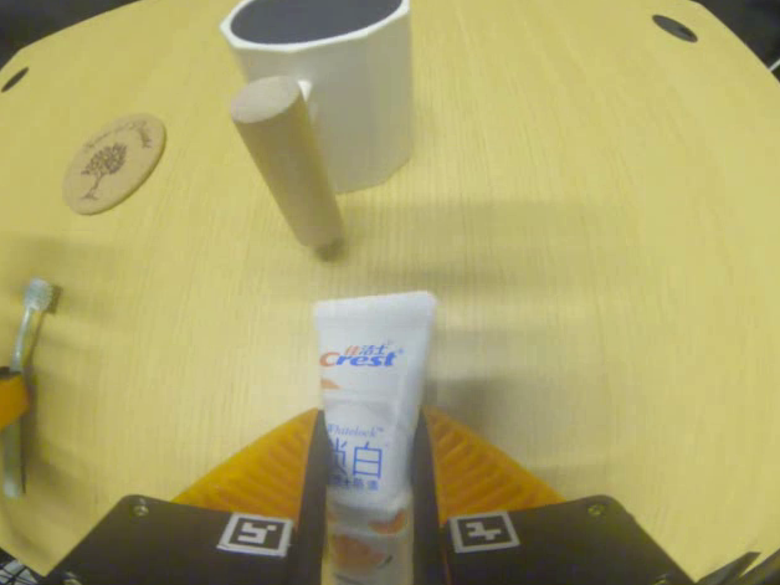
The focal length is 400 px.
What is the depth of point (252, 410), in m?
0.160
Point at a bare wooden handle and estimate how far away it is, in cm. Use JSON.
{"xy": [288, 159], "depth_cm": 11.9}
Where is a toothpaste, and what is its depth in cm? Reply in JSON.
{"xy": [368, 385], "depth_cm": 12.2}
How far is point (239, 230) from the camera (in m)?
0.202
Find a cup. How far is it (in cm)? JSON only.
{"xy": [331, 82], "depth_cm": 13.5}
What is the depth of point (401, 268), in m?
0.184
